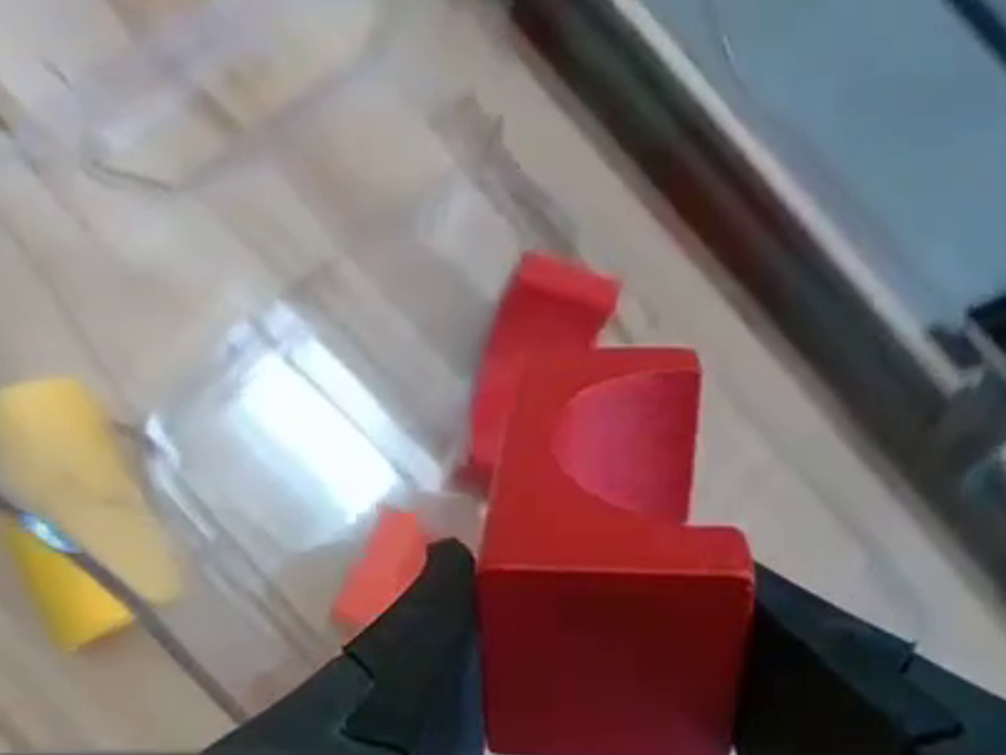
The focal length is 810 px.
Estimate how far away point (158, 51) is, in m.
0.241
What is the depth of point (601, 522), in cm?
9.2
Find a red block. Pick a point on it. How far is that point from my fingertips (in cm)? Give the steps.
Where the fingertips would meet: pixel (609, 583), depth: about 10.9 cm
Red block: pixel (611, 584), depth: about 8.5 cm
Ahead = object depth - fingertip depth = 8.5 - 10.9 = -2.4 cm
Right of the fingertips: about -0.2 cm
Down from the fingertips: about -0.4 cm
Straight-line distance = sqrt(ahead^2 + right^2 + down^2) = sqrt((-2.4)^2 + (-0.2)^2 + (-0.4)^2) = 2.4 cm
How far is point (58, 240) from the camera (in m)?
0.224
